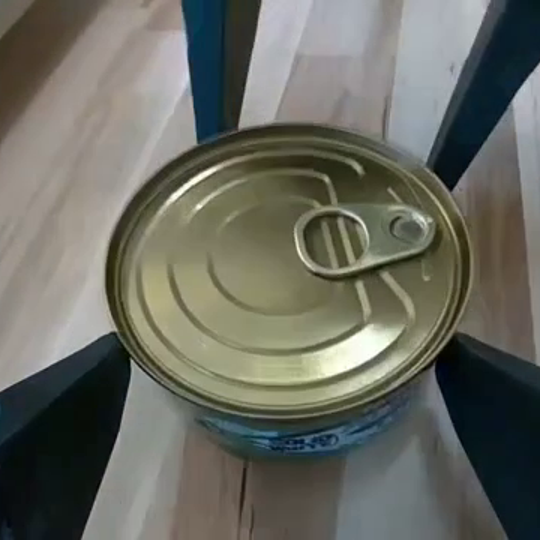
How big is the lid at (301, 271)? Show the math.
Actual size ≈ 7.1 cm
Endpoints: (107, 271), (470, 271)
Size in the image = 470 - 107 = 363 px
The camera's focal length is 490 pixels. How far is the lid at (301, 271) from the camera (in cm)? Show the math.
Distance from the camera = focal length · actual size / size in the image = 490 · 7.1 / 363 = 9.6 cm
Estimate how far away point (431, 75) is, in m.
0.195
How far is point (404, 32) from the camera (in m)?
0.214
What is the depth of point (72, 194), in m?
0.182
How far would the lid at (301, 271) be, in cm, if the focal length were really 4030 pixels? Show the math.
Distance from the camera = focal length · actual size / size in the image = 4030 · 7.1 / 363 = 78.8 cm
